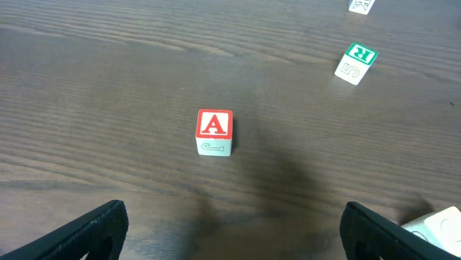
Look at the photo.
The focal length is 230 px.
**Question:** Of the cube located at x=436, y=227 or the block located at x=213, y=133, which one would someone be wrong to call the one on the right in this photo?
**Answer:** the block

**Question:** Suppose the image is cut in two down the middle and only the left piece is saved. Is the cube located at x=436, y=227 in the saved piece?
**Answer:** no

